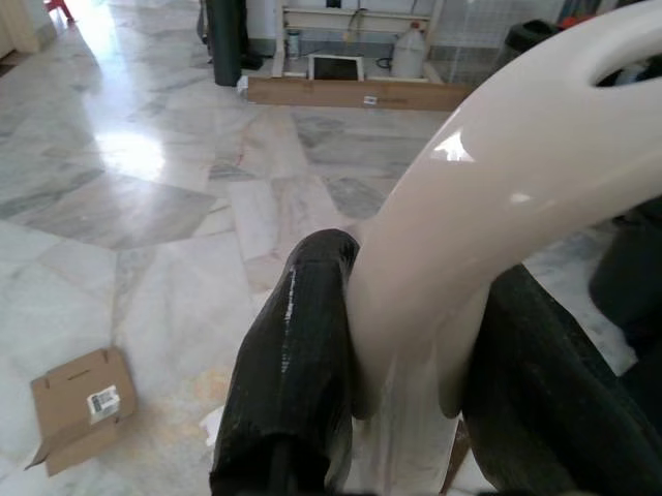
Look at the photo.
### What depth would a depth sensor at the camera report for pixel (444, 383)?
approx. 6.9 centimeters

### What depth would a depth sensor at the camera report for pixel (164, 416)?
approx. 78.7 centimeters

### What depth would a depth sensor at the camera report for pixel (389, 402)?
approx. 6.9 centimeters

